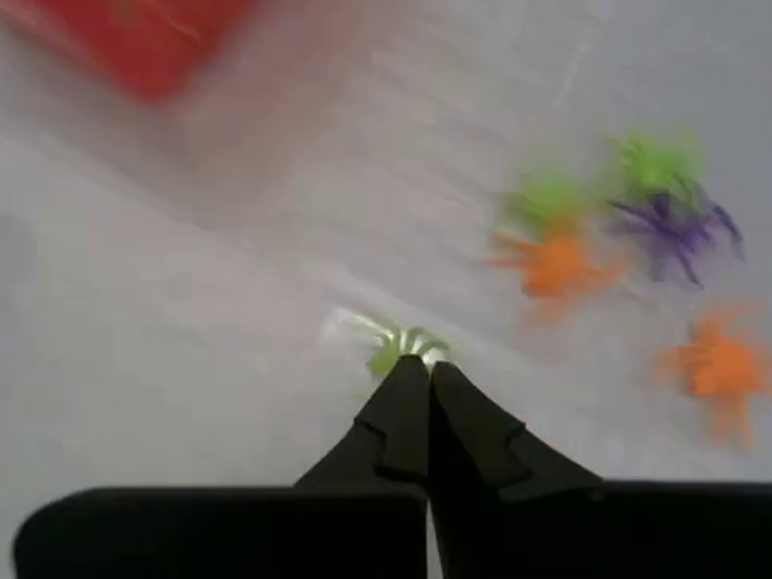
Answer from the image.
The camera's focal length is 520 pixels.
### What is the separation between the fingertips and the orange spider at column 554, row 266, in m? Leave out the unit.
0.047

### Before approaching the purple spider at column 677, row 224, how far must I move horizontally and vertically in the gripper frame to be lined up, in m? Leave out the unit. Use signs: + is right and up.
0.065, 0.025

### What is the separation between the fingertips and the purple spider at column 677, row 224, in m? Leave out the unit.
0.077

